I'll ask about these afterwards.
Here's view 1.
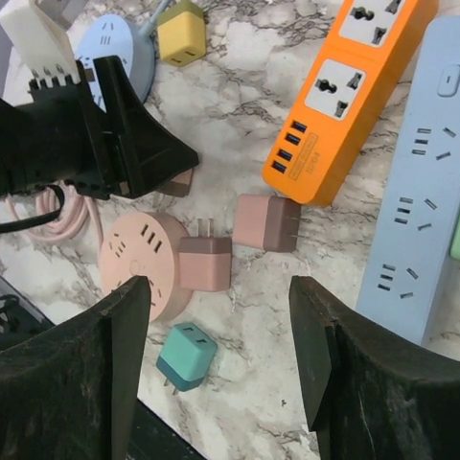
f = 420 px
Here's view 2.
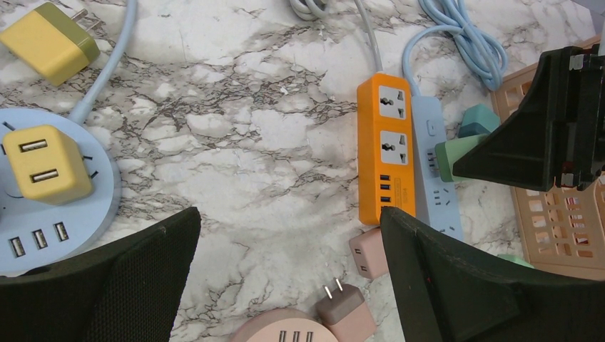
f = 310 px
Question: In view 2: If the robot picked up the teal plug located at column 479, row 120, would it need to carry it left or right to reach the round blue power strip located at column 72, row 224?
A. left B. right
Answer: A

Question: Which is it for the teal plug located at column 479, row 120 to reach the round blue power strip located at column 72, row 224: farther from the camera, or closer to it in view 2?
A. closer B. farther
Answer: A

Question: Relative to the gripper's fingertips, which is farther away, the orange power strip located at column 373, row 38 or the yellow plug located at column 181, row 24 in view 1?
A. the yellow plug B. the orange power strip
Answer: A

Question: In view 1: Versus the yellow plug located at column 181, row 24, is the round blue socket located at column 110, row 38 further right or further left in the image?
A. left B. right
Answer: A

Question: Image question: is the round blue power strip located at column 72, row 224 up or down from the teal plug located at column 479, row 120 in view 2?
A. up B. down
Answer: B

